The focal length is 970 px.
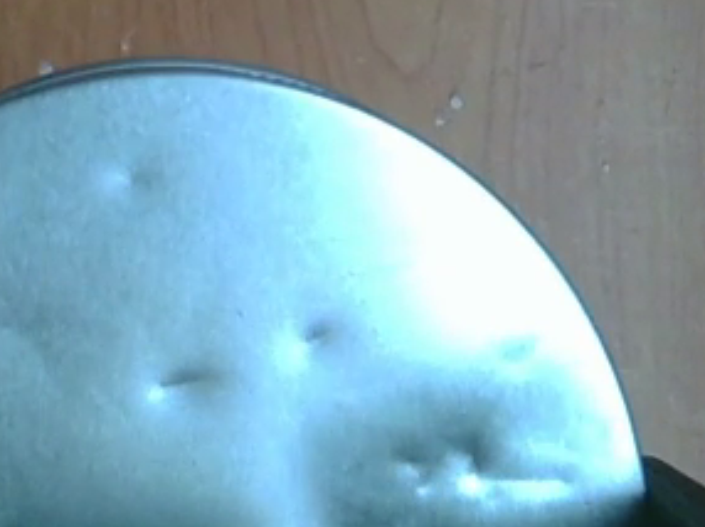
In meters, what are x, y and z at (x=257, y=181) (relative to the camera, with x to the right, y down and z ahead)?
(-0.008, -0.007, 0.082)

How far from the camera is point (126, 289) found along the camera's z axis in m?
0.080

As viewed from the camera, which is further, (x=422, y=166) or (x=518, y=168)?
(x=518, y=168)

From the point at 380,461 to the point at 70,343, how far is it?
2.8 centimetres

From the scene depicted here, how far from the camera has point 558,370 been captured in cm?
8.8

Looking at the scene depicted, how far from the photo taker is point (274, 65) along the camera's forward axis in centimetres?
19.5

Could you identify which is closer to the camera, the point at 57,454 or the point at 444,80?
the point at 57,454

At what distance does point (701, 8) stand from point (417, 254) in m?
0.151

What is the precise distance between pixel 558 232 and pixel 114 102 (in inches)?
5.49

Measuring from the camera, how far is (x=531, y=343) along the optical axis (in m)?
0.087

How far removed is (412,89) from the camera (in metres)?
0.200

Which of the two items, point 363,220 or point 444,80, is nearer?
point 363,220

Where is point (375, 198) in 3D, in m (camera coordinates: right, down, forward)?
(0.002, -0.006, 0.084)

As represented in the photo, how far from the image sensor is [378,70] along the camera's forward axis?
19.9 cm

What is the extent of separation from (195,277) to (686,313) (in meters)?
0.150

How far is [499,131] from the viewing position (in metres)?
0.203

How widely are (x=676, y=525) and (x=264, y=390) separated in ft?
0.117

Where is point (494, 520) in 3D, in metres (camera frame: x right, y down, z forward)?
(0.011, 0.021, 0.086)

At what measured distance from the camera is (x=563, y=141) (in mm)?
205

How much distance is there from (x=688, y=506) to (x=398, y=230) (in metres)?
0.033

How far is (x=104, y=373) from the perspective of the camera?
79 mm
